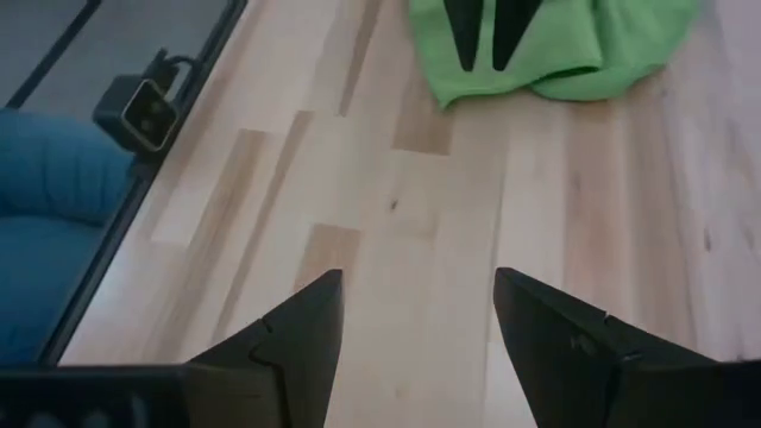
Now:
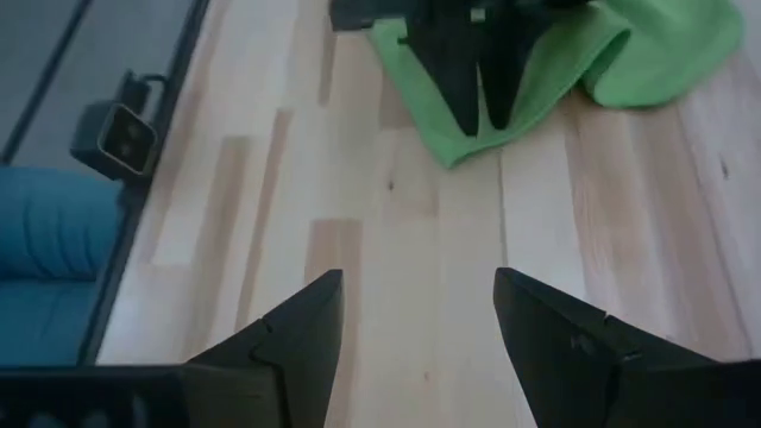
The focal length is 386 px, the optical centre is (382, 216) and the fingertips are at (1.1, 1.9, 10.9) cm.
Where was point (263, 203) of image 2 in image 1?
[268, 199]
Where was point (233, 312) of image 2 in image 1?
[222, 297]
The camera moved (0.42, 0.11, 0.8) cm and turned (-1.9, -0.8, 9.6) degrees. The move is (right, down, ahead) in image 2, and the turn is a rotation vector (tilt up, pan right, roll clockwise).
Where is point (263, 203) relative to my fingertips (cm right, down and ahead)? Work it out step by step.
Same point in image 1: (268, 199)
Lens distortion: small
Without the rotation = (268, 199) rotated by (1.9, 0.8, -9.6) degrees = (271, 205)
Parallax in x = 271 − 263 = 8 px, too small to triangulate
Depth by eye ≈ 28.3 cm
Right of the camera = (x − centre x) × depth ÷ focal length = (263 − 382) × 28.3 ÷ 386 = -8.7 cm
Down from the camera = (y − centre y) × depth ÷ focal length = (203 − 216) × 28.3 ÷ 386 = -1.0 cm
Offset = (right, down, depth) − fingertips = (-8.7, -1.0, 28.3) − (1.1, 1.9, 10.9) = (-9.8, -2.9, 17.4) cm
Would closing now pinch that exact spot? no
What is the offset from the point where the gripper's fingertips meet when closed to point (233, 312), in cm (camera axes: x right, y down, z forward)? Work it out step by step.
Same point in image 1: (222, 297)
Lens distortion: small
Without the rotation = (222, 297) rotated by (1.9, 0.8, -9.6) degrees = (244, 308)
Parallax in x = 244 − 233 = 11 px
Pixels from centre = 244 − 382 = -138 px
Depth = (focal length × move right − pixels from centre × move ahead) ÷ parallax = (386 × 0.42 − (-138) × 0.8) ÷ 11 = (162.12 − (-110.4)) ÷ 11 = 272.52 ÷ 11 = 24.8 cm
Right of the camera = (x − centre x) × depth ÷ focal length = (233 − 382) × 24.8 ÷ 386 = -9.6 cm
Down from the camera = (y − centre y) × depth ÷ focal length = (312 − 216) × 24.8 ÷ 386 = 6.2 cm
Offset = (right, down, depth) − fingertips = (-9.6, 6.2, 24.8) − (1.1, 1.9, 10.9) = (-10.7, 4.3, 13.9) cm
Would closing now pinch that exact spot? no
